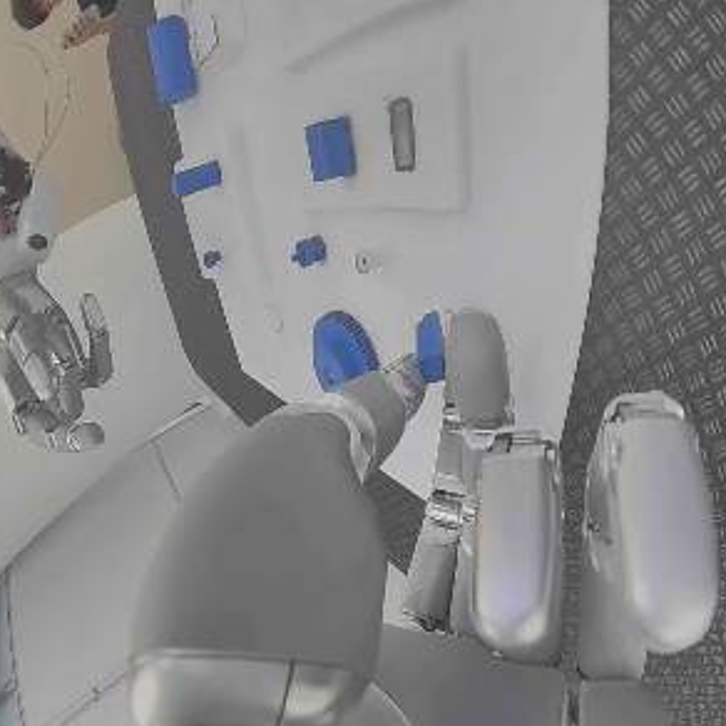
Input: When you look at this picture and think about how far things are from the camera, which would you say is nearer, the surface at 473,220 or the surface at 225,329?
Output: The surface at 473,220
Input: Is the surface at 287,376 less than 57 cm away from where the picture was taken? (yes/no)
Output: Yes
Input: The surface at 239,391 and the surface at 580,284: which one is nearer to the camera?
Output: The surface at 580,284
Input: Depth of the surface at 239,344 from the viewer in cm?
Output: 40.0 cm
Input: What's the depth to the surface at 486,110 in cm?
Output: 10.8 cm
